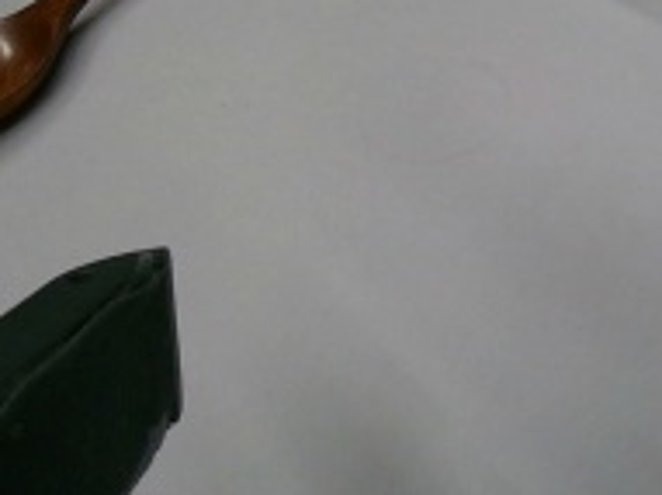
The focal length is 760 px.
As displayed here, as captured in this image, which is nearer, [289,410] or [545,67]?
[289,410]

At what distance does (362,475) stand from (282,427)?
19mm

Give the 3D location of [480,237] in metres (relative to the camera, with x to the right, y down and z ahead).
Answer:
(0.033, -0.002, 0.162)

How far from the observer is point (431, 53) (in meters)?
0.20

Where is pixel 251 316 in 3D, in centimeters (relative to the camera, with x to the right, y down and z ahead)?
(-1.6, 1.5, 16.5)

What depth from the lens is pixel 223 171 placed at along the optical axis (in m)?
0.20

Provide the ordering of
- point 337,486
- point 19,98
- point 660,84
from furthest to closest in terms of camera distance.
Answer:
point 19,98
point 660,84
point 337,486

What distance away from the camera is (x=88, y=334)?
2.65 inches

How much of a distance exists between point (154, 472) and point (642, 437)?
89 mm

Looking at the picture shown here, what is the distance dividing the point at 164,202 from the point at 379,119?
2.25 inches

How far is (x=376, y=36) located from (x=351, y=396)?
0.11m

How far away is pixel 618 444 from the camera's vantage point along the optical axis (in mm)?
126

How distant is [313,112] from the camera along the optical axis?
0.20 metres

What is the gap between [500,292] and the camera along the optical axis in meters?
0.15

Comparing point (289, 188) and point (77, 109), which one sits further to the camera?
point (77, 109)

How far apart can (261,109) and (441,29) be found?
0.182 ft

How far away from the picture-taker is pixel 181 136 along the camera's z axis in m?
0.21

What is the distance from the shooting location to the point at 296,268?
171 millimetres

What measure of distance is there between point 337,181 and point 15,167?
92 mm

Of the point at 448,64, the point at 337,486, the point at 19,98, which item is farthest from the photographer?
the point at 19,98

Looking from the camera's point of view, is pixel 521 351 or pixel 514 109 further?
pixel 514 109

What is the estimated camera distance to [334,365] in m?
0.15

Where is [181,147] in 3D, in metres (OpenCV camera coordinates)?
(-0.038, -0.027, 0.206)
